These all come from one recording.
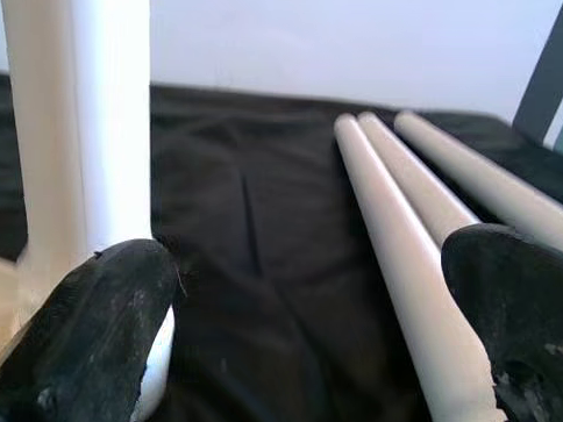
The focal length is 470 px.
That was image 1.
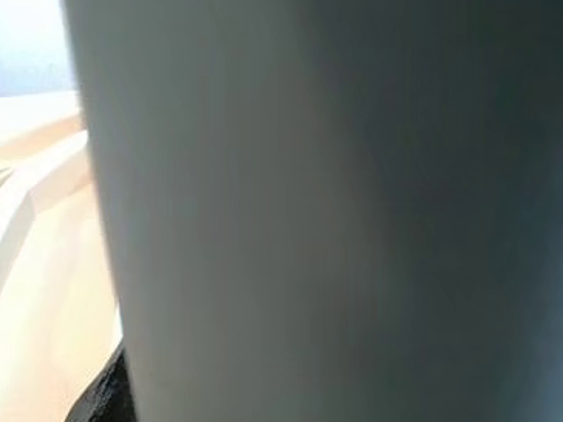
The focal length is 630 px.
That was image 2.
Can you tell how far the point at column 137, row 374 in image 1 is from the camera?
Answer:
8.0 cm.
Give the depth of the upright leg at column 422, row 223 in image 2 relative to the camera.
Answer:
4.9 cm.
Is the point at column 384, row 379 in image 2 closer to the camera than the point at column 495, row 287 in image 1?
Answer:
Yes.
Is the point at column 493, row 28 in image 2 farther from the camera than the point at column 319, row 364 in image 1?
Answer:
No.
